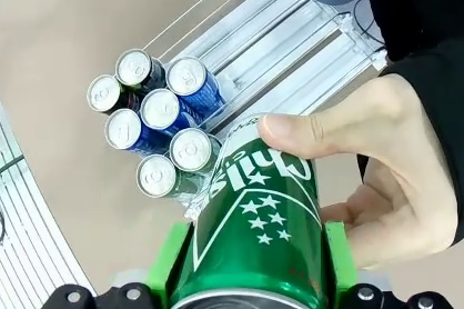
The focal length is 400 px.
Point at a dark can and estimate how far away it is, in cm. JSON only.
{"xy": [142, 72], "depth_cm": 51.6}
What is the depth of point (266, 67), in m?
0.614
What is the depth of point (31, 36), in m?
0.711
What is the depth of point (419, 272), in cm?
53.0
